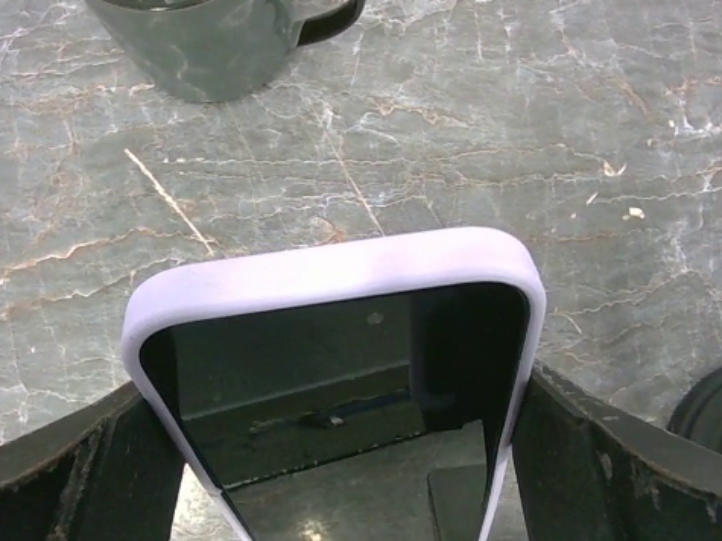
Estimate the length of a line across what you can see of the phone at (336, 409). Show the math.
Real span ≈ 7.6 cm
Opposite edges: (170, 433), (526, 383)
Span in the image = √((526 - 170)² + (433 - 383)²) = 359 px
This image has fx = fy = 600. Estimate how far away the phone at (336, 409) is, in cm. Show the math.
Depth = focal length · real span / span in the image = 600 · 7.6 / 359 = 12.7 cm
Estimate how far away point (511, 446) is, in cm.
14.7
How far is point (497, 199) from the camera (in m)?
0.294
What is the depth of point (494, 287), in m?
0.102
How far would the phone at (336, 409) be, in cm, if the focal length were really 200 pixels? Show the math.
Depth = focal length · real span / span in the image = 200 · 7.6 / 359 = 4.2 cm
